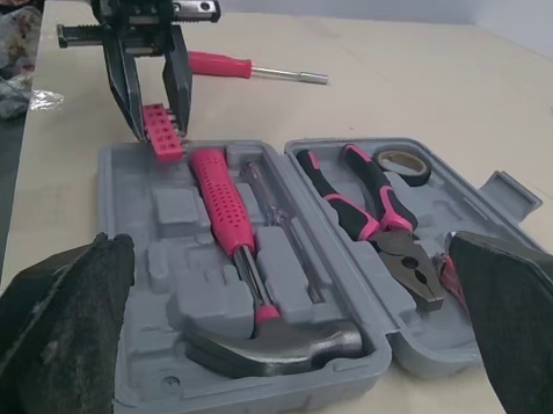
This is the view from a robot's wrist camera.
Of the spot at pixel (x=357, y=129) and the spot at pixel (x=370, y=65), the more distant from the viewpoint is the spot at pixel (x=370, y=65).
Of the spot at pixel (x=355, y=129) and the spot at pixel (x=212, y=240), the more distant from the viewpoint is the spot at pixel (x=355, y=129).
Of the spot at pixel (x=26, y=274) and the spot at pixel (x=353, y=172), the more distant from the viewpoint is the spot at pixel (x=353, y=172).
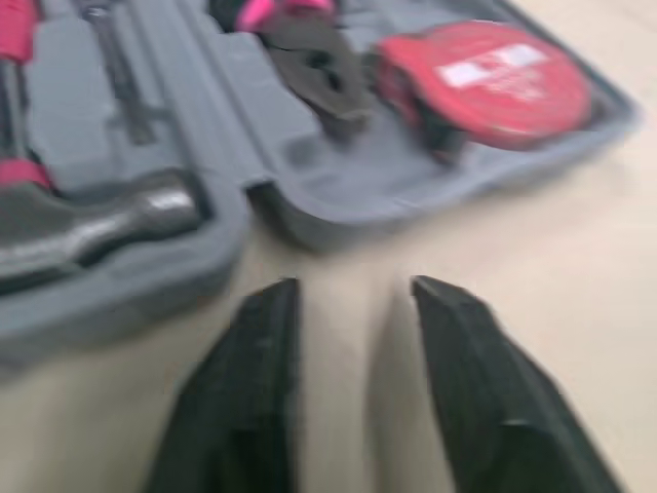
Of the spot at pixel (x=200, y=204) and the spot at pixel (x=430, y=92), the more distant from the viewpoint is the spot at pixel (x=430, y=92).
Of the spot at pixel (x=580, y=145) and the spot at pixel (x=24, y=169), the more distant from the viewpoint is the spot at pixel (x=580, y=145).
